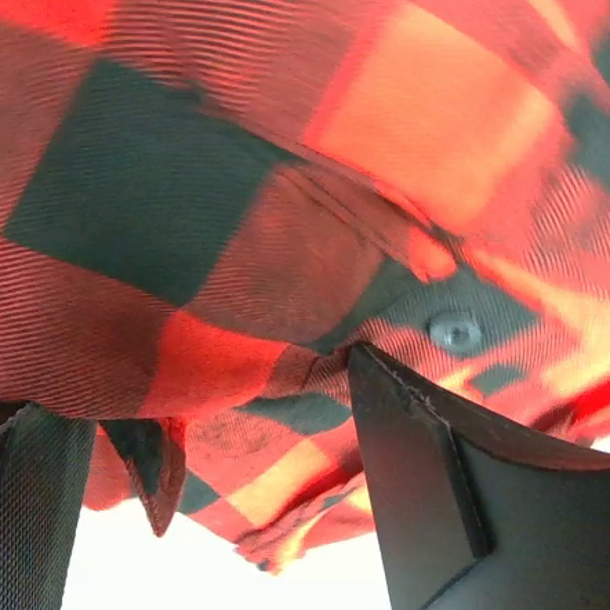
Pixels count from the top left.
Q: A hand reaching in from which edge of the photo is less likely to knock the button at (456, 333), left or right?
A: left
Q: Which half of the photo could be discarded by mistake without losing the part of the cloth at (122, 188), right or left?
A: right
